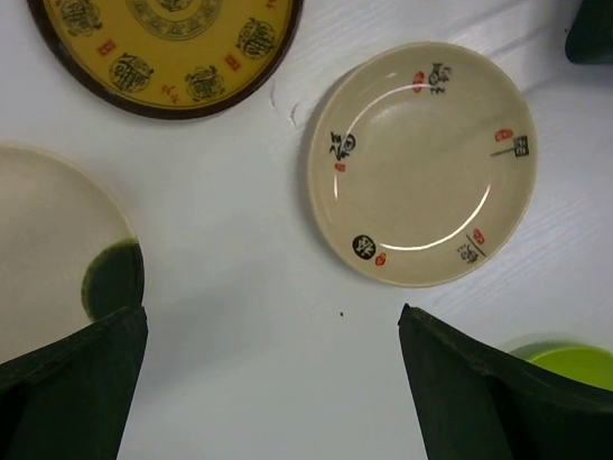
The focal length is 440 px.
Query: I'm trying to figure out the layout here. Is the brown-gold plate seen at (160, 54) on the left or the right of the cream plate seen at (34, 250) in the photo?
a: right
b: left
Result: a: right
Query: Should the beige speckled plate seen at (423, 163) go left or right if it is to be horizontally centred in this photo?
a: right
b: left
Result: b: left
Query: Suppose the fingers open to 30 centimeters. Is the beige speckled plate seen at (423, 163) too wide to slip between them?
a: Yes
b: No
Result: b: No
Query: From the brown-gold plate seen at (160, 54), which vertical direction in the image leads to the beige speckled plate seen at (423, 163)? Select up or down.
a: up
b: down
Result: b: down
Query: To get the beige speckled plate seen at (423, 163) onto the cream plate seen at (34, 250), is the required image direction down or up?
a: up
b: down
Result: b: down
